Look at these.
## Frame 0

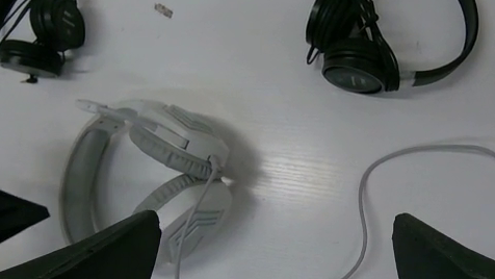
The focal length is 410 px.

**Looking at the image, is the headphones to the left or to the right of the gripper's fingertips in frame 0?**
Right.

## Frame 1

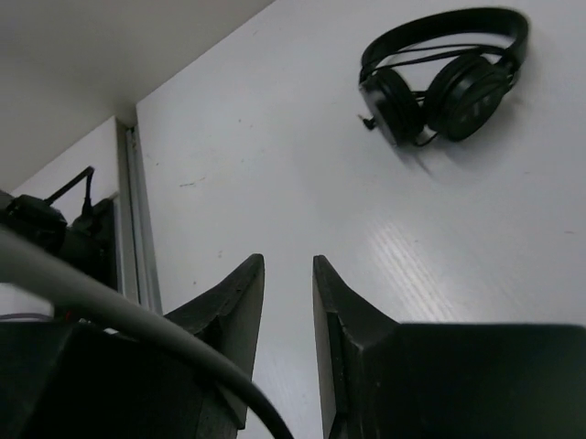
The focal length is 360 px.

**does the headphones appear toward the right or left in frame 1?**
Right.

